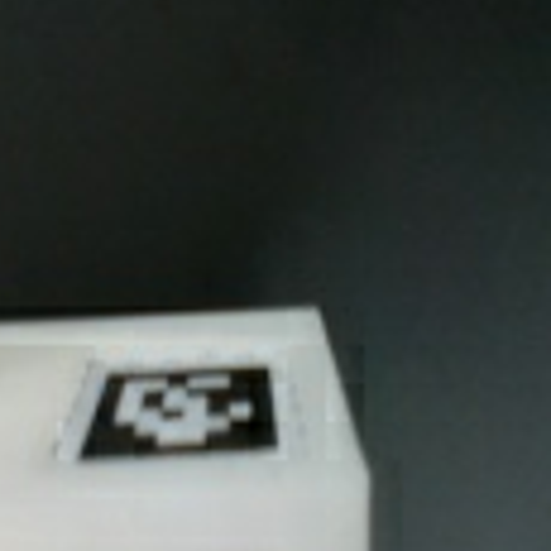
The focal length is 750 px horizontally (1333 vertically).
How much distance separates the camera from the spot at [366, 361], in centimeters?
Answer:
13.7 cm.
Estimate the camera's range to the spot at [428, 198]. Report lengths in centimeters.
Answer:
13.5 cm.
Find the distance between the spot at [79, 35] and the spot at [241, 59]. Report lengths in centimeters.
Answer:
2.8 cm.
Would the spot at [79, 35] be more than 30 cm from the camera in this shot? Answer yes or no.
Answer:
No.
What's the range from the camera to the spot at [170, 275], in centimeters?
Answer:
13.5 cm.
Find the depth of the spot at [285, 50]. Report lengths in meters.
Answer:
0.132 m.
